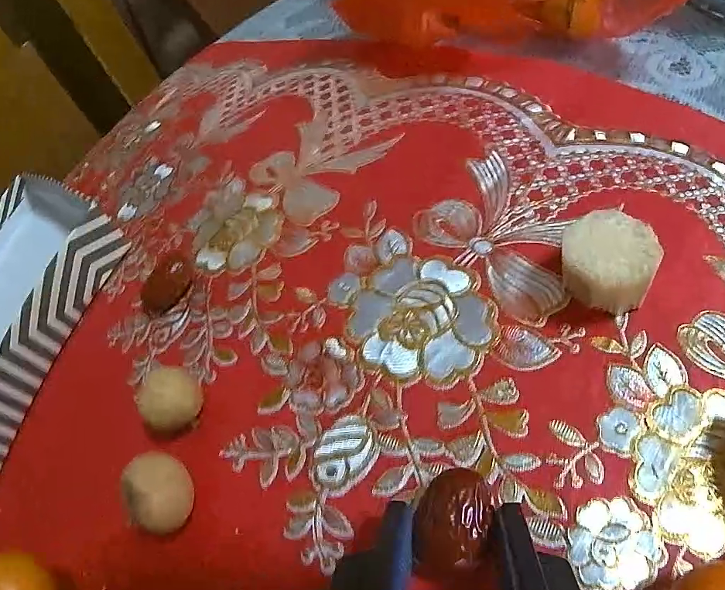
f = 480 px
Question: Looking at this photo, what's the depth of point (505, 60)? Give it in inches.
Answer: 9.5

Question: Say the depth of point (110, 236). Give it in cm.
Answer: 23.4

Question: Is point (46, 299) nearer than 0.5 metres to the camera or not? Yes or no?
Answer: yes

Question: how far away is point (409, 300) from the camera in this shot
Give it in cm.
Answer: 16.6

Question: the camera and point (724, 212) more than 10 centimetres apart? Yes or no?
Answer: yes

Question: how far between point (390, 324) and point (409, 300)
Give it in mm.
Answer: 11

